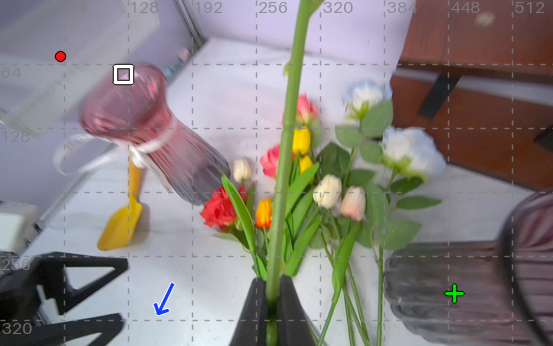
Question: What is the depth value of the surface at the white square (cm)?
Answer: Roughly 24 cm

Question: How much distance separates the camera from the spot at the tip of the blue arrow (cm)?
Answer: Roughly 32 cm

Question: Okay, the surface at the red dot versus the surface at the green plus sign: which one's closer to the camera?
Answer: The surface at the green plus sign

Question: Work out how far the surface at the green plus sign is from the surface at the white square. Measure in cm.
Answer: Roughly 40 cm

